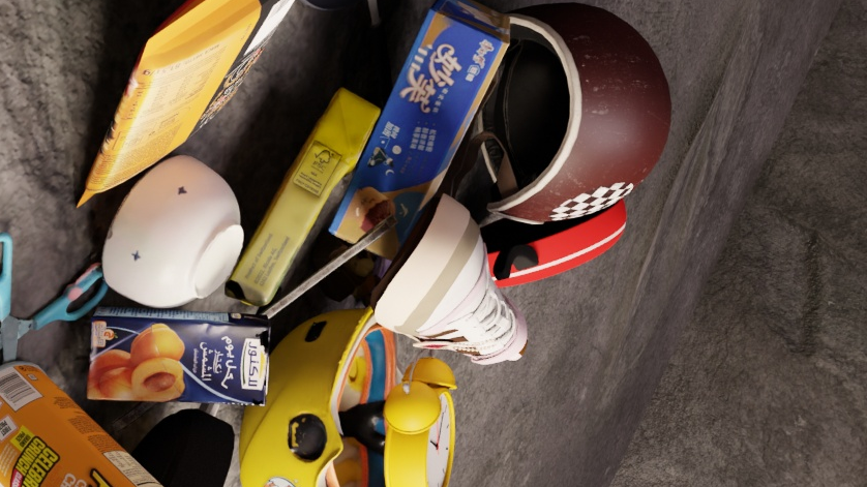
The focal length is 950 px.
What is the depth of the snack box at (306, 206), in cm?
76.6
